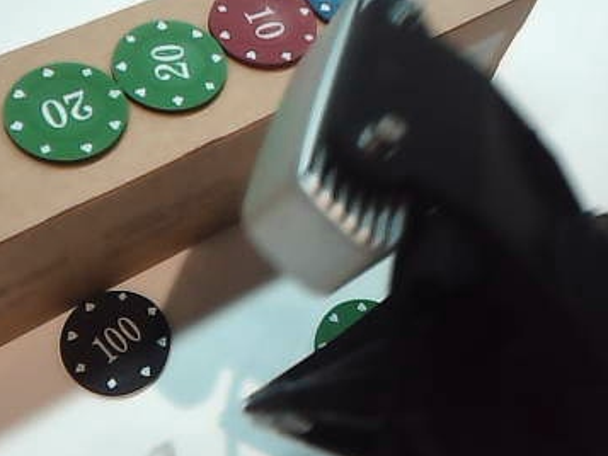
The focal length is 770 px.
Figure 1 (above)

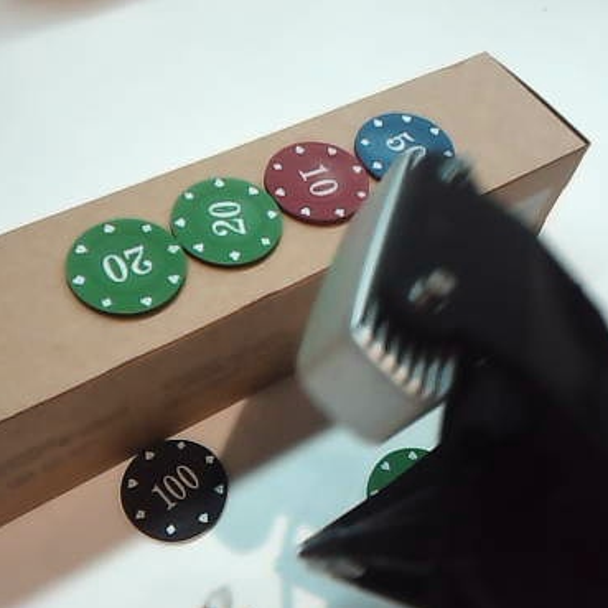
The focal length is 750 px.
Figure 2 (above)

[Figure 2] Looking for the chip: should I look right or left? Left.
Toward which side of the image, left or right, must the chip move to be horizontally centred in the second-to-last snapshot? Right.
